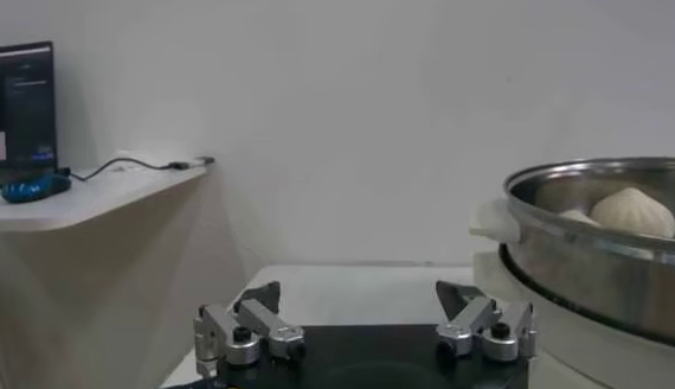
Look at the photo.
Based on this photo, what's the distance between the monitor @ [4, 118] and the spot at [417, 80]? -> Looks like 85.3 cm.
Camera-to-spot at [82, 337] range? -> The depth is 99.0 cm.
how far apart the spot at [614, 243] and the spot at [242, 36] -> 65.2 cm
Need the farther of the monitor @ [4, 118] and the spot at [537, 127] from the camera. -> The monitor @ [4, 118] is the more distant one.
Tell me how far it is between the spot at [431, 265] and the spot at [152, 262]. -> ~61.5 cm
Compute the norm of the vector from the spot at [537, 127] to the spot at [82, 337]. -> I'd say 114.9 cm.
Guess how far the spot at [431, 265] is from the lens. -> Somewhere near 72.6 cm.
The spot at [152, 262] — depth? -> Roughly 87.7 cm from the viewpoint.
